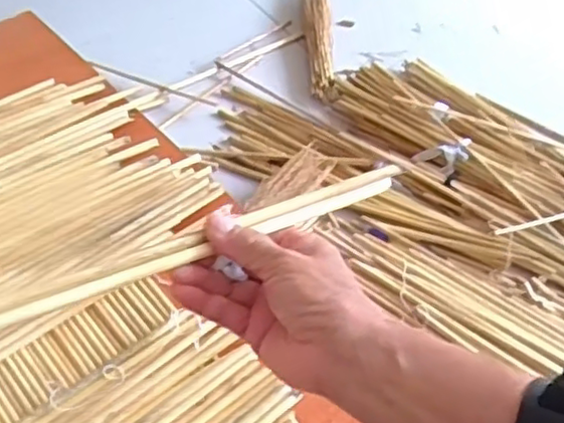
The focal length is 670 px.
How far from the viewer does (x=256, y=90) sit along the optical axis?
1087 mm

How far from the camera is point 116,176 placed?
0.66m

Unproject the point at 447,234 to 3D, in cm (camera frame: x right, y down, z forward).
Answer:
(22.6, 3.1, 92.0)

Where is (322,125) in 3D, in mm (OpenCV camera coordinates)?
(62, -134, 1038)

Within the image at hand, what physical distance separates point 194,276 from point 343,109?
0.70 m

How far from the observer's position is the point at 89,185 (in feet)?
2.15

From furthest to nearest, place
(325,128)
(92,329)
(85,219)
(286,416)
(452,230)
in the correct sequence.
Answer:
(325,128) → (452,230) → (85,219) → (92,329) → (286,416)

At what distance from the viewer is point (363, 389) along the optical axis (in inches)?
13.29

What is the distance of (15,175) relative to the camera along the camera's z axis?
656 mm

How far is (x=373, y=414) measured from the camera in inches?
13.26

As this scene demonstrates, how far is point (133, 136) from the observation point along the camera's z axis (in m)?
0.70

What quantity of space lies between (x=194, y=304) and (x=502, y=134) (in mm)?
748

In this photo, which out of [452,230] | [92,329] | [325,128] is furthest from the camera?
[325,128]

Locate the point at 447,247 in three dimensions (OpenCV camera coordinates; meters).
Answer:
(0.223, 0.049, 0.907)

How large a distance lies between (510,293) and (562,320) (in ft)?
0.23

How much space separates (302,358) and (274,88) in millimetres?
783

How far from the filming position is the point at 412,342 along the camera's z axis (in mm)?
339

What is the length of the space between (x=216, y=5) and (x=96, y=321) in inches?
32.11

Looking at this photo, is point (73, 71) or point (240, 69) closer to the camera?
point (73, 71)

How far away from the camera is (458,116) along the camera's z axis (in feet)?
3.34

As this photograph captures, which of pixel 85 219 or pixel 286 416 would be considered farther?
pixel 85 219

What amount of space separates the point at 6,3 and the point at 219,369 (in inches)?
38.08

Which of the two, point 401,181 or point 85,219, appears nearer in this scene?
point 85,219
